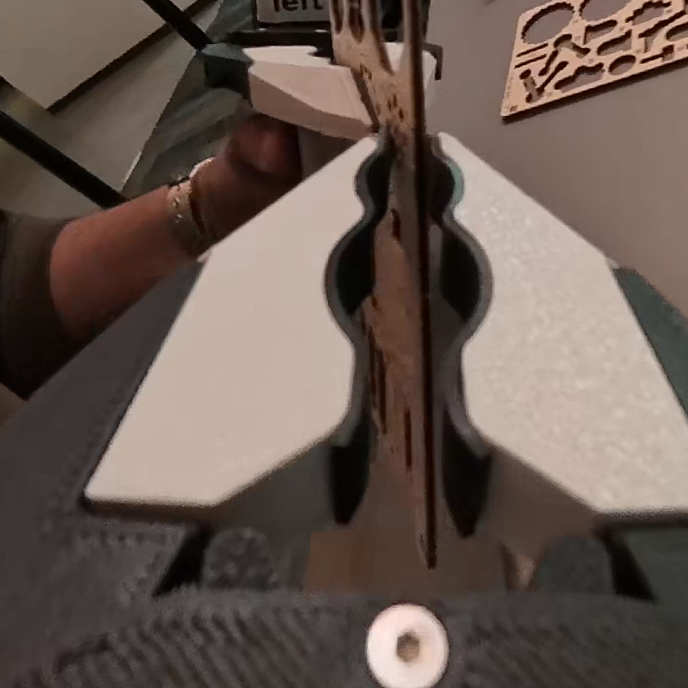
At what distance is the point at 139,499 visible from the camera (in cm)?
7.2

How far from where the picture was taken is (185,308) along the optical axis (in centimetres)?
9.0

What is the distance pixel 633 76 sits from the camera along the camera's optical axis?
10.85 inches

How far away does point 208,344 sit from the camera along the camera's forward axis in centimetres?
8.5

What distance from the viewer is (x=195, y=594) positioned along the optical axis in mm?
67

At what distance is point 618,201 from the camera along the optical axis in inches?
10.05

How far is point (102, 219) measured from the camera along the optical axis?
1.234 ft

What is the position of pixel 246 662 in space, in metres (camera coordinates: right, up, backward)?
(-0.007, -0.022, -0.057)

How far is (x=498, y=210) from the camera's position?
0.334 feet

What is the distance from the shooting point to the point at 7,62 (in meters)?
4.159
